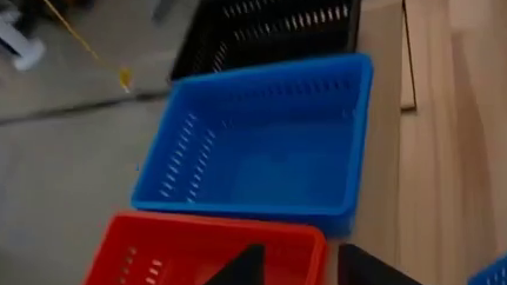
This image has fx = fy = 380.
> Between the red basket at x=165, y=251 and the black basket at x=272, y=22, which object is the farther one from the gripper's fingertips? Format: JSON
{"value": "black basket"}
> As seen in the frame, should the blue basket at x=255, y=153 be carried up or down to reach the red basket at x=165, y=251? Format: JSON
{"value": "down"}
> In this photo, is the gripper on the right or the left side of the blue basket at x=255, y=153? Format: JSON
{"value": "right"}
